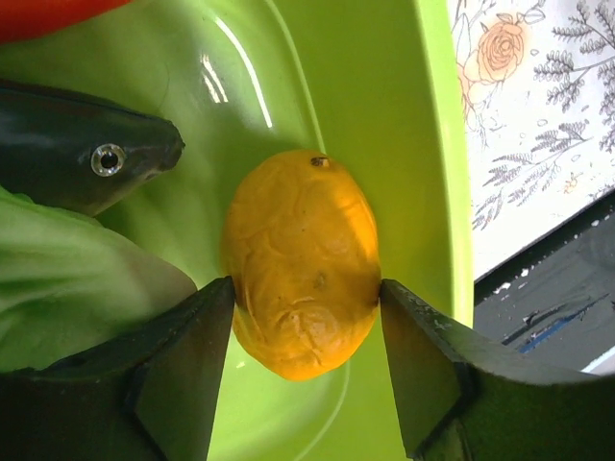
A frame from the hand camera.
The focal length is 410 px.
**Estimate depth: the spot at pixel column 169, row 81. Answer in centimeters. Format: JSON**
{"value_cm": 15.0}

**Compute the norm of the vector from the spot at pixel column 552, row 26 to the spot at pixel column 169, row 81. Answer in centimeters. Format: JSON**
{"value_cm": 18.1}

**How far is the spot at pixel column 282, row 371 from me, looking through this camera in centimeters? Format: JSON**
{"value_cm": 14.2}

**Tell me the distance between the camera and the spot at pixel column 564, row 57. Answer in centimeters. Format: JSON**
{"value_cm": 20.7}

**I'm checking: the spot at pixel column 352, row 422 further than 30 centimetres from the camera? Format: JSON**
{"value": false}

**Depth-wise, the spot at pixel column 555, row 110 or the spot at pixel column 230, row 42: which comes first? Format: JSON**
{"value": "spot at pixel column 230, row 42"}

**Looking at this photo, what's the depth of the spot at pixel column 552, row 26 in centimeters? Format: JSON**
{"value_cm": 19.8}

